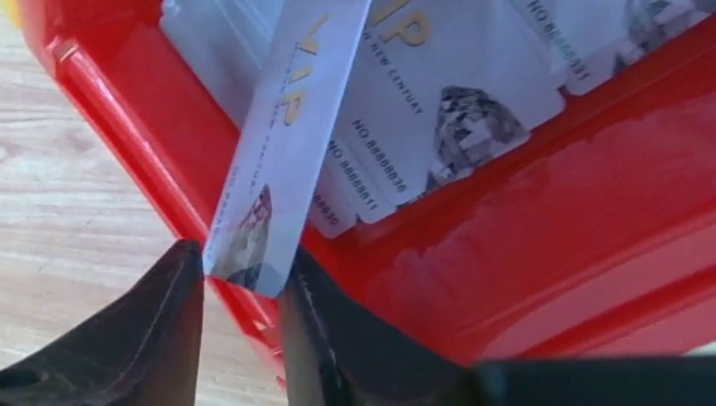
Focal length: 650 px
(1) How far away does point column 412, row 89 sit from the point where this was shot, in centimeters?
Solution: 18.2 centimeters.
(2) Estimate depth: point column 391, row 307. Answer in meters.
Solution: 0.158 meters.
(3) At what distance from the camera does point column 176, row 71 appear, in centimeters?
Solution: 18.1 centimeters.
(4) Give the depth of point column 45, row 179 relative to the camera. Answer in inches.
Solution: 8.5 inches.
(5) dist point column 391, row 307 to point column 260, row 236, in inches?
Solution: 1.8 inches.
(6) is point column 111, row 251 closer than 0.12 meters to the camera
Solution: No.
